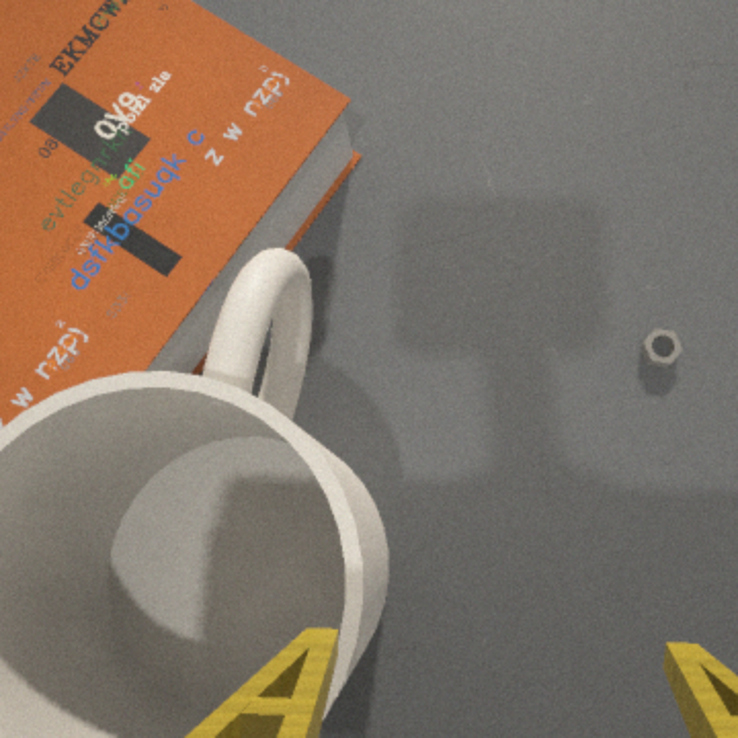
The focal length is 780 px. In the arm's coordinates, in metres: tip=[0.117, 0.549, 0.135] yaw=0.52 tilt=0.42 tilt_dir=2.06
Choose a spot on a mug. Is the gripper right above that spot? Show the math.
Mug: at (146, 544)
Going straight down, the gripper lands at: (473, 599)
Offset right in the picture ≈ -0.088 m
Offset up in the picture ≈ 0.011 m
Picture right, in the arm's axes = (cos(yaw), sin(yaw)) = (cos(0.52), sin(0.52)) = (0.868, 0.497)
Picture up, in the arm's axes = (-sin(yaw), cos(yaw)) = (-0.497, 0.868)
Move = offset right * picture right + offset up * picture up = -0.088 * (0.868, 0.497) + 0.011 * (-0.497, 0.868) = (-0.082, -0.034) m
Target = tip + move = (0.117, 0.549) + (-0.082, -0.034) = (0.035, 0.515) m
Length of the move = sqrt((-0.082)^2 + (-0.034)^2) = 0.089 m
Lined up (within 0.02 m)? 0.089 >= 0.02, so no
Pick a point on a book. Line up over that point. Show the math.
Book: at (29, 208)
Going straight down, the gripper lands at: (473, 599)
Offset right in the picture ≈ -0.117 m
Offset up in the picture ≈ 0.093 m
Picture right, in the arm's axes = (cos(yaw), sin(yaw)) = (cos(0.52), sin(0.52)) = (0.868, 0.497)
Picture up, in the arm's axes = (-sin(yaw), cos(yaw)) = (-0.497, 0.868)
Move = offset right * picture right + offset up * picture up = -0.117 * (0.868, 0.497) + 0.093 * (-0.497, 0.868) = (-0.148, 0.023) m
Target = tip + move = (0.117, 0.549) + (-0.148, 0.023) = (-0.031, 0.572) m
Length of the move = sqrt((-0.148)^2 + 0.023^2) = 0.150 m
Lined up already (within 0.02 m)? 0.150 >= 0.02, so no
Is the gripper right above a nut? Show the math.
Nut: at (669, 341)
Going straight down, the gripper lands at: (473, 599)
Offset right in the picture ≈ 0.054 m
Offset up in the picture ≈ 0.074 m
Picture right, in the arm's axes = (cos(yaw), sin(yaw)) = (cos(0.52), sin(0.52)) = (0.868, 0.497)
Picture up, in the arm's axes = (-sin(yaw), cos(yaw)) = (-0.497, 0.868)
Move = offset right * picture right + offset up * picture up = 0.054 * (0.868, 0.497) + 0.074 * (-0.497, 0.868) = (0.010, 0.091) m
Target = tip + move = (0.117, 0.549) + (0.010, 0.091) = (0.127, 0.640) m
Length of the move = sqrt(0.010^2 + 0.091^2) = 0.092 m
Lined up (within 0.02 m)? 0.092 >= 0.02, so no
